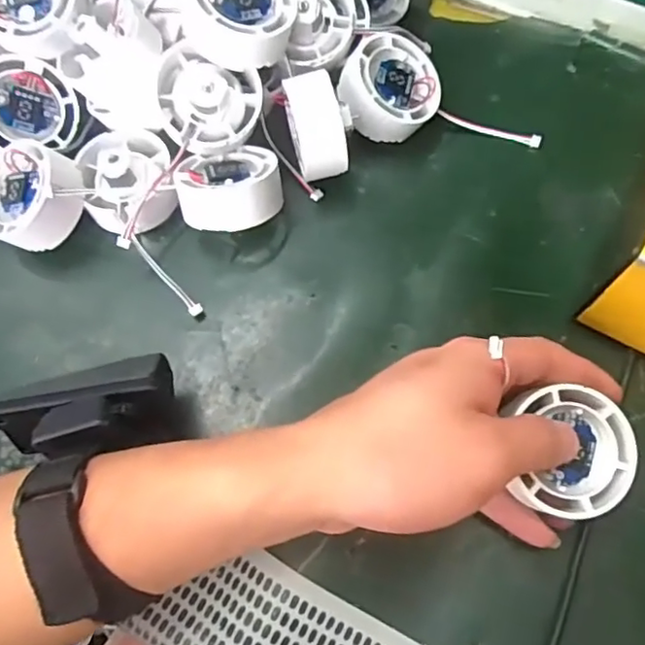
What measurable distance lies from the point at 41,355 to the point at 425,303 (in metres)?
0.20

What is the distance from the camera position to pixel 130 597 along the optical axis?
23.6cm

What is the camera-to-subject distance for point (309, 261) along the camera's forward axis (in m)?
0.34

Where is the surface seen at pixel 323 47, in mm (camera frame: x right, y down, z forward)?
(1, -153, 339)

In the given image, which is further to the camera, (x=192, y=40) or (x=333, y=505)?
(x=192, y=40)

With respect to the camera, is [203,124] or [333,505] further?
[203,124]

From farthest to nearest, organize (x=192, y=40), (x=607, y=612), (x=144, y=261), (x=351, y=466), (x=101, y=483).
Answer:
1. (x=144, y=261)
2. (x=192, y=40)
3. (x=607, y=612)
4. (x=101, y=483)
5. (x=351, y=466)

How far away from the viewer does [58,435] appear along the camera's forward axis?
242 millimetres

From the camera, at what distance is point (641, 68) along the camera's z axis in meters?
0.37

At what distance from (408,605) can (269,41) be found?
0.27 meters

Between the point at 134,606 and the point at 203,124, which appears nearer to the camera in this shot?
the point at 134,606

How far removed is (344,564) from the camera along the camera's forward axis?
0.882ft

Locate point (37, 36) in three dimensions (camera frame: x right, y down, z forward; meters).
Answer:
(-0.150, -0.151, 0.321)

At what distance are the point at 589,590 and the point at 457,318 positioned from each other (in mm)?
137

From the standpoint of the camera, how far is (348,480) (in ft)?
0.68

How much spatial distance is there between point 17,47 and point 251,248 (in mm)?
165

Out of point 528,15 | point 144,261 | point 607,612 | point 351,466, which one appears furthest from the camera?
point 528,15

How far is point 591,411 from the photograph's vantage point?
258 millimetres

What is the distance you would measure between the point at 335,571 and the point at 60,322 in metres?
0.20

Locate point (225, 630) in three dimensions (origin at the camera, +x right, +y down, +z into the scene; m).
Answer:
(-0.042, 0.133, 0.263)

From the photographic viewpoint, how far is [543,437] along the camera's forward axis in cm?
22.9

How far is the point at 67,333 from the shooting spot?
33.0 cm

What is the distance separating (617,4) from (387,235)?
223 millimetres
